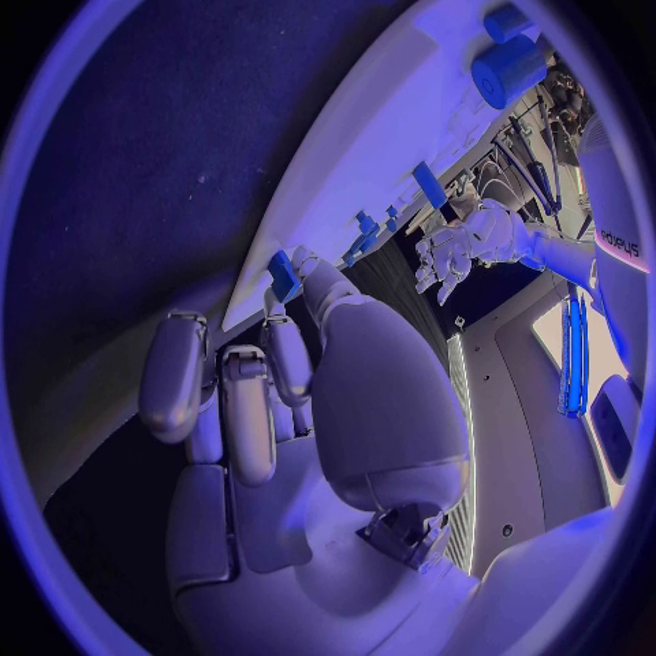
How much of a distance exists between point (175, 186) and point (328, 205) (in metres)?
0.071

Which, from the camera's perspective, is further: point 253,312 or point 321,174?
point 253,312

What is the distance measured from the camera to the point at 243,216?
0.081m

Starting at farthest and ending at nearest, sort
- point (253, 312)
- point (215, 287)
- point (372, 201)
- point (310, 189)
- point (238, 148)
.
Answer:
point (253, 312)
point (372, 201)
point (215, 287)
point (310, 189)
point (238, 148)

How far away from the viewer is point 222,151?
46 millimetres

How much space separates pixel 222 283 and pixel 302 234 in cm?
6.1

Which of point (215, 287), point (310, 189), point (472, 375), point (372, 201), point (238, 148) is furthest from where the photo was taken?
point (472, 375)

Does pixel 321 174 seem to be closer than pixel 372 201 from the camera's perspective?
Yes

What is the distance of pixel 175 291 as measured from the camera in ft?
0.258

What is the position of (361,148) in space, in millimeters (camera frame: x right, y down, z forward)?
(16, -61, 63)

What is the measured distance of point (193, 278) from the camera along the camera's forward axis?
0.275ft

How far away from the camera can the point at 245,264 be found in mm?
110

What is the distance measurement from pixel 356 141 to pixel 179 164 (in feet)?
0.210

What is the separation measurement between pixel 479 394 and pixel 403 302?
1124mm

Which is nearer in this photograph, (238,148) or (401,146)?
(238,148)

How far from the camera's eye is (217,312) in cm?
13.5

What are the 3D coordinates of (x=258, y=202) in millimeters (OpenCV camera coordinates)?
(-32, -51, 82)

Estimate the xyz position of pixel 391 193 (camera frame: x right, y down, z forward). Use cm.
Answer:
(6.3, -9.9, 14.5)

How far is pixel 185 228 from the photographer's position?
58 mm

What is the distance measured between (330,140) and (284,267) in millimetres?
71

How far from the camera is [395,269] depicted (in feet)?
6.365

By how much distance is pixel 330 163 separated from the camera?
6.5 cm

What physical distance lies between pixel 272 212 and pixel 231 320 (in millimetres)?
103
